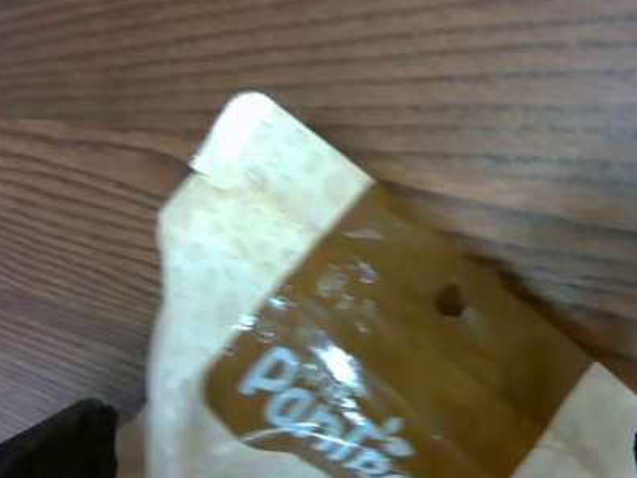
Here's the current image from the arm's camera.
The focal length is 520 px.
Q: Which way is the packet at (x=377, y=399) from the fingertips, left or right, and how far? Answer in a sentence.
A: It's 0.002 m left.
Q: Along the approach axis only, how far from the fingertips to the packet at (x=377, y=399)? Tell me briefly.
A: 0.020 m forward.
